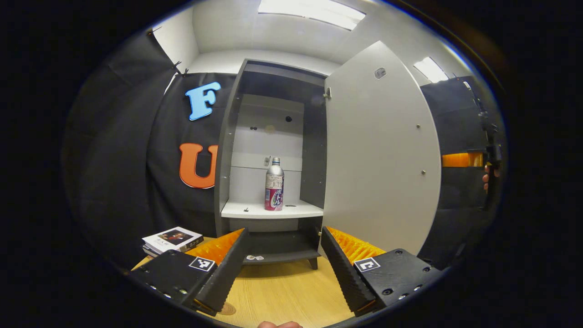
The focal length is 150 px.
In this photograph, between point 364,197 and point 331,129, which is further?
point 331,129

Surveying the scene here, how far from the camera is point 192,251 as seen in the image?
0.261 feet

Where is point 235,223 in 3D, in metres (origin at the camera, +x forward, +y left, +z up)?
(0.577, 0.246, -0.299)

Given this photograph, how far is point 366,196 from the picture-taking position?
0.316 metres

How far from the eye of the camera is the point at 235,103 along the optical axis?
0.464 meters

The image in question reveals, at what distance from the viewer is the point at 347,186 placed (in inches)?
15.09

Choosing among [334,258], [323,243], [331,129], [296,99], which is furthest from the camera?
[296,99]

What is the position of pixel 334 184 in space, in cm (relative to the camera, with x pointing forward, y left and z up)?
(44.1, -14.0, -6.9)

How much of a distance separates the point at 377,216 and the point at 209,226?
0.838 meters

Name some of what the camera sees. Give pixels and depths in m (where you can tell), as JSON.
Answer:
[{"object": "bottle", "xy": [274, 184], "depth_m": 0.445}, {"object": "wooden table", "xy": [282, 292]}, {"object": "door", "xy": [380, 151], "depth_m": 0.287}, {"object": "white shelf", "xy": [265, 214], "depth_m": 0.390}, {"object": "cabinet", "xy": [230, 151]}]

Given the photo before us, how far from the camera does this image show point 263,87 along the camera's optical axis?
0.567 m

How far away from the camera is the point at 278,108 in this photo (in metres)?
0.710

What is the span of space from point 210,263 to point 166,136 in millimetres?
967

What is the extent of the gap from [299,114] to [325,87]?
0.831 ft

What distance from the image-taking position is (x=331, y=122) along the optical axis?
1.596 feet

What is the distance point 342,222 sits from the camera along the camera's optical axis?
377 mm

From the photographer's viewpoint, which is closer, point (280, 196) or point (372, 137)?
point (372, 137)

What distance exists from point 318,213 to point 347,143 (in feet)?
0.875
